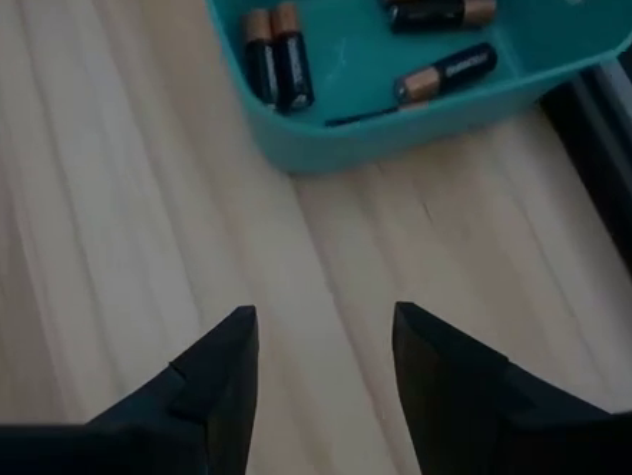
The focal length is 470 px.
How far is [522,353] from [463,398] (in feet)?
0.494

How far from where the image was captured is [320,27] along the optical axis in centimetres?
22.5

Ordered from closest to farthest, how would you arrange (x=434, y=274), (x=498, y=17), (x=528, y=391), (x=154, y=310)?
(x=528, y=391), (x=154, y=310), (x=434, y=274), (x=498, y=17)

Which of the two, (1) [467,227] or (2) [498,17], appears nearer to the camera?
(1) [467,227]

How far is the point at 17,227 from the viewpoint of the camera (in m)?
0.183

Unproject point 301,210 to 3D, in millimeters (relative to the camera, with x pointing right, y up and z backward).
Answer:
(-7, 12, -205)

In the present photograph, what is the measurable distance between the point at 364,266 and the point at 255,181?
0.060 m

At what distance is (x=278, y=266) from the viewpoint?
0.647 feet

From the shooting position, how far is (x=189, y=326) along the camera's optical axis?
0.185m

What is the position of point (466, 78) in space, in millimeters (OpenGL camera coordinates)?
(67, 72, -219)

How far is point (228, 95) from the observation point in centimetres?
21.2

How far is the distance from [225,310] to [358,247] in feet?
0.207

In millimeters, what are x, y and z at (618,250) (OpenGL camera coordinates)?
(134, -6, -221)

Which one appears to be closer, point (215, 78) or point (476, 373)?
point (476, 373)

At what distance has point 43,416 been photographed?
0.168 m

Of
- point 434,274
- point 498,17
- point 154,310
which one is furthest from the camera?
point 498,17

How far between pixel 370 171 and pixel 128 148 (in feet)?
0.356

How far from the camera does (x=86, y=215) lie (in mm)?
189

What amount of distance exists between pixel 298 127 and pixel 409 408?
9.2 centimetres

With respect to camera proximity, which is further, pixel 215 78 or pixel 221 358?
pixel 215 78

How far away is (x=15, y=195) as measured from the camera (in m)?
0.186

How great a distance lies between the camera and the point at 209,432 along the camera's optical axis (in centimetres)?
6.1

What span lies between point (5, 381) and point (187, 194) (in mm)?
103
